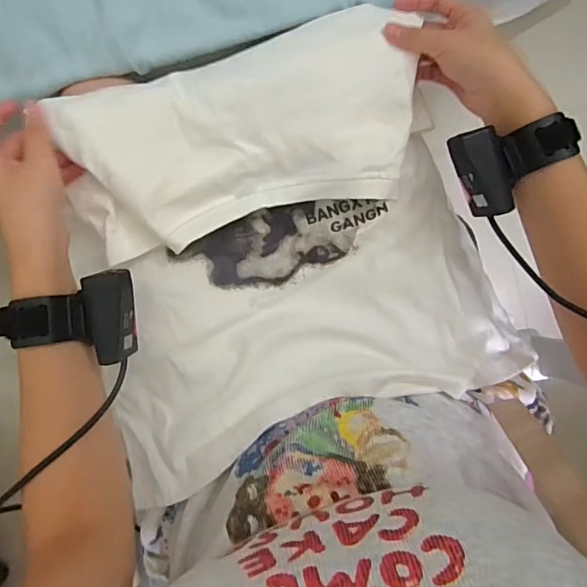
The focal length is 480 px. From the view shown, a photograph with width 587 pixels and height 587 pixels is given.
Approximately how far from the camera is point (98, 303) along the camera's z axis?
36.2cm

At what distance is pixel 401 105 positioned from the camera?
1.306ft

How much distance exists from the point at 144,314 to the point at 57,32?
10.61 inches

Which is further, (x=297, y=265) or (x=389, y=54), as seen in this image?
(x=297, y=265)

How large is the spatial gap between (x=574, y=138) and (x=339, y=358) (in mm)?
259

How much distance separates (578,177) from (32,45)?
1.570 ft

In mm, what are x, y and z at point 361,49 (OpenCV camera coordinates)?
(59, -215, 392)

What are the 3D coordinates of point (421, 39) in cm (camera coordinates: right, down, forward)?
(10.9, -21.8, 38.3)

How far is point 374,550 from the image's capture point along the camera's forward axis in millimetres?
256

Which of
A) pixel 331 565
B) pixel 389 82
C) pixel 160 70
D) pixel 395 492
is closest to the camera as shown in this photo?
pixel 331 565

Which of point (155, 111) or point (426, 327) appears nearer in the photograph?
point (155, 111)

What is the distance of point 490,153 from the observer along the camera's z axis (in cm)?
36.5

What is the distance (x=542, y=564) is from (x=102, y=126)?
410 mm

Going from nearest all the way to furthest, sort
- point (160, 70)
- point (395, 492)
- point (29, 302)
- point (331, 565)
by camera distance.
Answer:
point (331, 565), point (395, 492), point (29, 302), point (160, 70)

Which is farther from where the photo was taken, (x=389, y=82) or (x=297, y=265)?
(x=297, y=265)

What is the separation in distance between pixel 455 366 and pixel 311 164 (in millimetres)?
222

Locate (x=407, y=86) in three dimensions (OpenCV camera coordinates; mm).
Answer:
(99, -183, 398)

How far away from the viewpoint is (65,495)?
367 mm

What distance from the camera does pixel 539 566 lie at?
0.236 meters

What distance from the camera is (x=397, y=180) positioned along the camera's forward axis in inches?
16.46

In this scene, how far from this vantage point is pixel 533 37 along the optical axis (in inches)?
49.87

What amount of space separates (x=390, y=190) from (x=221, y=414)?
249 mm

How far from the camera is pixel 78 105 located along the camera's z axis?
382mm
